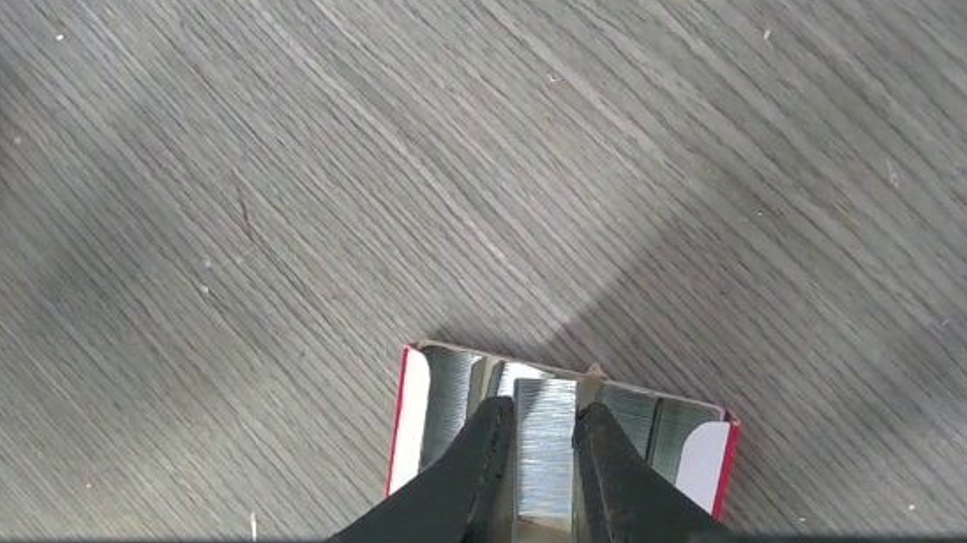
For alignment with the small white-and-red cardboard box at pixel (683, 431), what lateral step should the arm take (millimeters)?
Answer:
28 right
